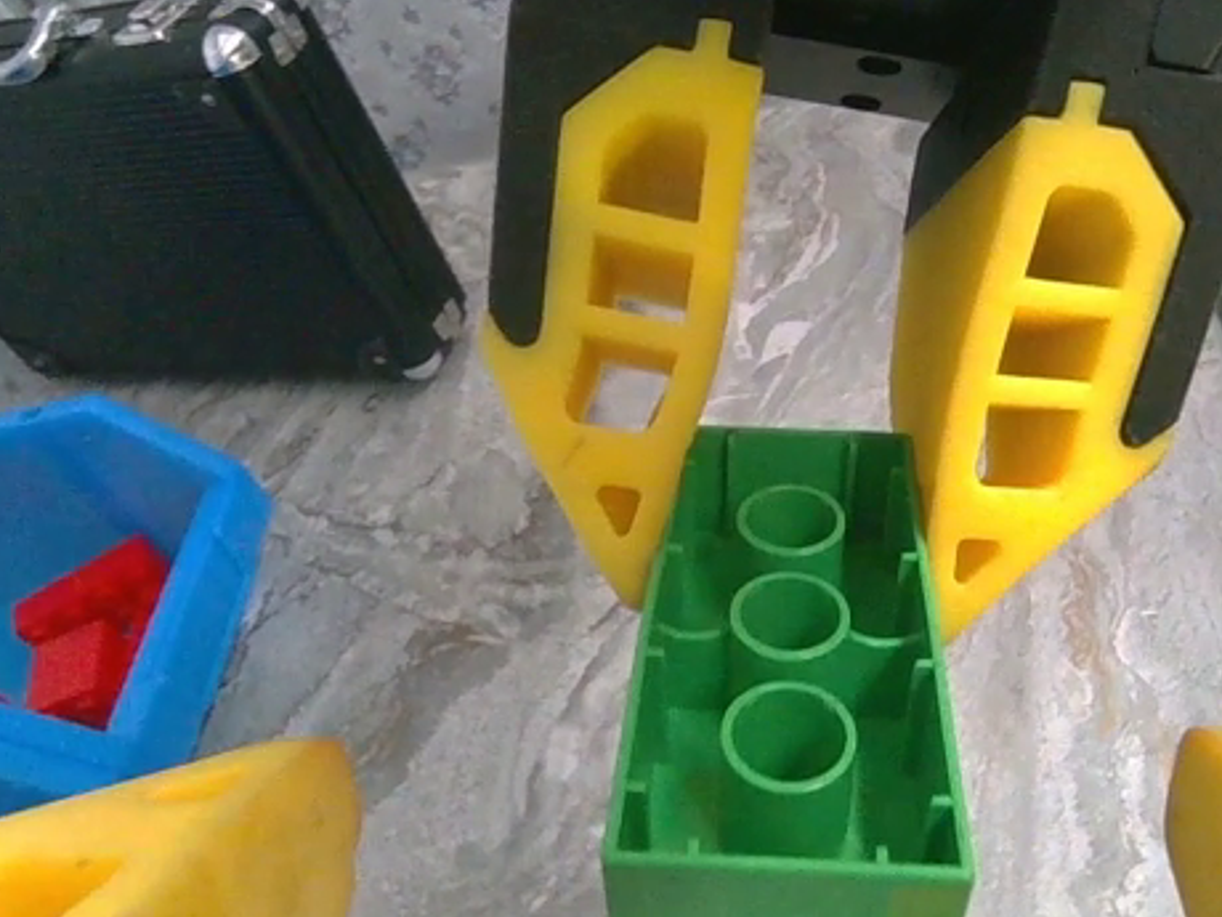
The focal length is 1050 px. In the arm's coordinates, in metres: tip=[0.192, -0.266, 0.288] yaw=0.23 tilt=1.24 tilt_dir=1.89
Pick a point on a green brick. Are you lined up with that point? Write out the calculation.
Green brick: pixel (862, 841)
Spot straight below the gripper: (764, 810)
Error right in the picture ≈ 0.007 m
Error up in the picture ≈ 0.002 m
Picture right, in the arm's axes = (cos(yaw), sin(yaw)) = (cos(0.23), sin(0.23)) = (0.974, 0.228)
Picture up, in the arm's axes = (-sin(yaw), cos(yaw)) = (-0.228, 0.974)
Move = error right · picture right + error up · picture up = 0.007 · (0.974, 0.228) + 0.002 · (-0.228, 0.974) = (0.006, 0.004) m
Target = tip + move = (0.192, -0.266) + (0.006, 0.004) = (0.198, -0.262) m
Length of the move = √(0.006² + 0.004²) = 0.007 m
Lined up (within 0.02 m)? 0.007 < 0.02, so yes
